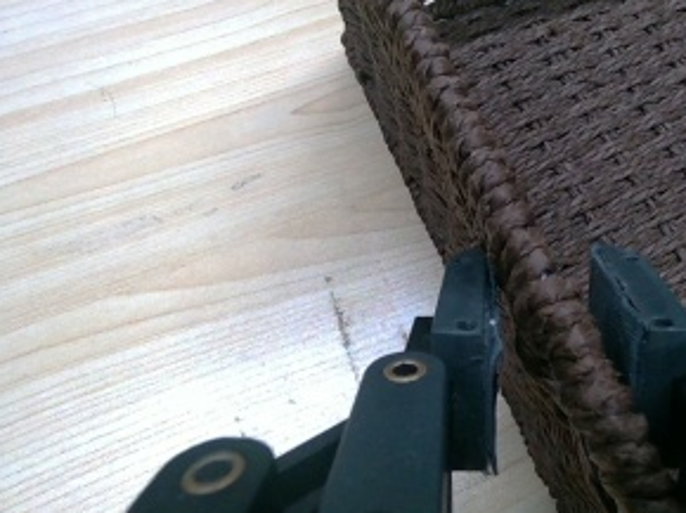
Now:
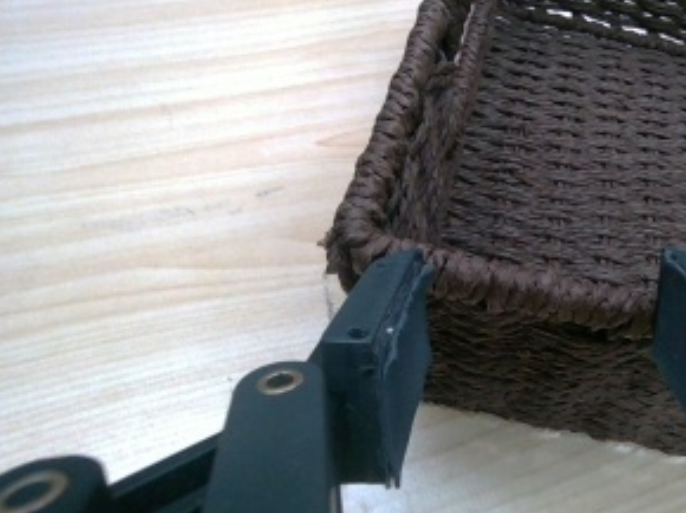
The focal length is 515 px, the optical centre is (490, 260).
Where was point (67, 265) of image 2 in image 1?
[26, 305]
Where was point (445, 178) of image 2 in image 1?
moved
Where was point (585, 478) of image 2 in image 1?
hidden
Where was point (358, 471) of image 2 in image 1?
on the gripper
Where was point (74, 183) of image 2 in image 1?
[14, 202]
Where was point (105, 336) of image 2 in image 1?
[86, 386]
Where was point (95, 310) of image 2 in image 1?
[69, 356]
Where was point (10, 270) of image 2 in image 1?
out of view
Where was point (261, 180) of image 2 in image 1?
[234, 169]
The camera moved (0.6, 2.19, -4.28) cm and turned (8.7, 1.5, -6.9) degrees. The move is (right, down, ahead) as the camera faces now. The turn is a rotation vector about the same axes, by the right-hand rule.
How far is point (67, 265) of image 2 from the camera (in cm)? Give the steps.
Match in image 1: (26, 305)
Lens distortion: small
With the camera's turn undone = (26, 305) rotated by (-8.7, -1.5, 6.9) degrees = (-14, 327)
Disparity in x = -14 - 67 = -81 px
Pixels from centre = -14 - 490 = -504 px
Depth = (focal length * move right - pixels from centre * move ahead) / disparity = (515 * 0.6 - (-504) * (-4.28)) / (-81) = (309 - 2157.12) / (-81) = -1848.12 / (-81) = 22.8 cm
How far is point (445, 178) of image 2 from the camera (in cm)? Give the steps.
Match in image 1: it moved, so can't triangulate
Estimated depth ≈ 23.6 cm
